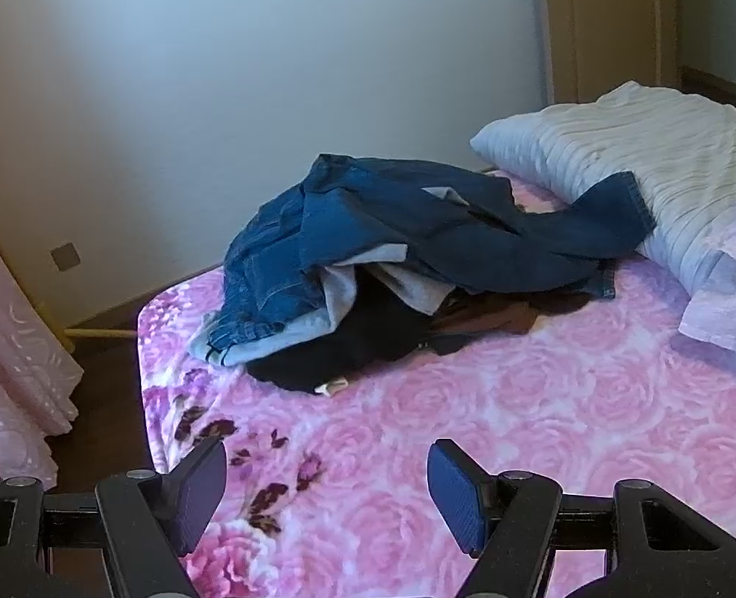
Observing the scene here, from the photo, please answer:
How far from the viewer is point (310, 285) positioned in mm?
733

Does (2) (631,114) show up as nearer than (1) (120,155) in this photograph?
Yes

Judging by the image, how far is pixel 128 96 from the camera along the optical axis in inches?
56.83

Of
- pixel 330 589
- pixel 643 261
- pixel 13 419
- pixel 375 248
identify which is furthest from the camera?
pixel 13 419

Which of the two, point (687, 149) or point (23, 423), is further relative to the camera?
point (23, 423)

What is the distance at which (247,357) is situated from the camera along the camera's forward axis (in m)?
0.782

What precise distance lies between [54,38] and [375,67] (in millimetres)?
1002

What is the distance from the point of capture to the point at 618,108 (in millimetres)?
1067

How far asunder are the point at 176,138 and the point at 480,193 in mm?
1130

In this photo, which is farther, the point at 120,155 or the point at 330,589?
the point at 120,155

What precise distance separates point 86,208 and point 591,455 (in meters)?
1.591

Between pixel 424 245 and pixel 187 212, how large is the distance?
4.077ft

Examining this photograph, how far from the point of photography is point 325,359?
75.2cm

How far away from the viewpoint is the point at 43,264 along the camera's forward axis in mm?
1619

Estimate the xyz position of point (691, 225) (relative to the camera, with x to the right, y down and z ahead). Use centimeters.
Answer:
(49.3, -11.4, 72.9)

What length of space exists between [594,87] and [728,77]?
1180 mm

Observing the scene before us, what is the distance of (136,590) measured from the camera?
0.057 meters

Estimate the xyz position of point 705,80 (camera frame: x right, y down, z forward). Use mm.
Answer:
(1825, -1173, 2379)

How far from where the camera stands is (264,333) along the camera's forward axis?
76.7 cm

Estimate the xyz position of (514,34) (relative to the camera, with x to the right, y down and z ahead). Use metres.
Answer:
(0.535, -0.943, 1.764)

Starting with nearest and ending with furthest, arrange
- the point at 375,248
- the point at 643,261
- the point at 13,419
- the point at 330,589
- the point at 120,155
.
the point at 330,589, the point at 375,248, the point at 643,261, the point at 13,419, the point at 120,155

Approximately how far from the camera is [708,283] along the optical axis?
689mm

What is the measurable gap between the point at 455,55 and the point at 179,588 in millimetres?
1926
